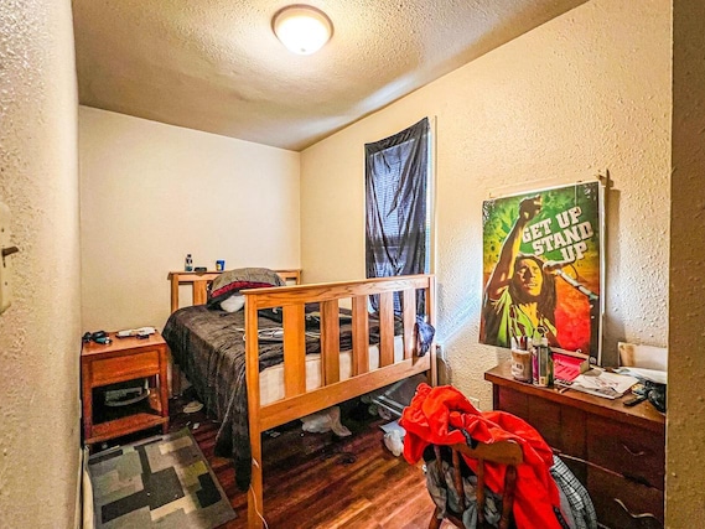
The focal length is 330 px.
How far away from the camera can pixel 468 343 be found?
2243mm

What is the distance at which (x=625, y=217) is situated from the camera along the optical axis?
1617mm

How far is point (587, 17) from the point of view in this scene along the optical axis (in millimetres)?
1709

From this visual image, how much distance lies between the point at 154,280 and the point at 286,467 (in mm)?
2074

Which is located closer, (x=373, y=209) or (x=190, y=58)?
(x=190, y=58)

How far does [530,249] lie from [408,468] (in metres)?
1.46

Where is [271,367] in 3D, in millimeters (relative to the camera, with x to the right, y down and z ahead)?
(-401, 510, 1630)

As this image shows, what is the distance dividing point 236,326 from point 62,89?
1.55 meters

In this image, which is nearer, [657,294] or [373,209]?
[657,294]

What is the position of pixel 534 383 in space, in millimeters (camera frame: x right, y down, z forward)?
(826, 541, 1516)

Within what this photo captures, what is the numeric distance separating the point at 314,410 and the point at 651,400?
144 centimetres

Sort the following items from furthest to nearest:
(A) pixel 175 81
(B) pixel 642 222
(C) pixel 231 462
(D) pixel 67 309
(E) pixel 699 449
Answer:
(A) pixel 175 81, (C) pixel 231 462, (B) pixel 642 222, (D) pixel 67 309, (E) pixel 699 449

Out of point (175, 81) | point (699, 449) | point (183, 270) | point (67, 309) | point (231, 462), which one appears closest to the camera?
point (699, 449)

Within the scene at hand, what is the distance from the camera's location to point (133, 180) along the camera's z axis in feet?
9.49

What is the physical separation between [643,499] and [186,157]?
3.81 m

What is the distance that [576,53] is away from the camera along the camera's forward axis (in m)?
1.76

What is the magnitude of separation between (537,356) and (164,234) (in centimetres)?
310

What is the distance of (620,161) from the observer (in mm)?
1628

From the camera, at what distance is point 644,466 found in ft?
4.01

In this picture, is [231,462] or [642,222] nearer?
[642,222]

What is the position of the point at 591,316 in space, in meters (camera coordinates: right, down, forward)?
(1.20, 0.26, 1.68)

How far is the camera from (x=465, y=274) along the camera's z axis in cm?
226

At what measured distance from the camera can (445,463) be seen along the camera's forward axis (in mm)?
1118
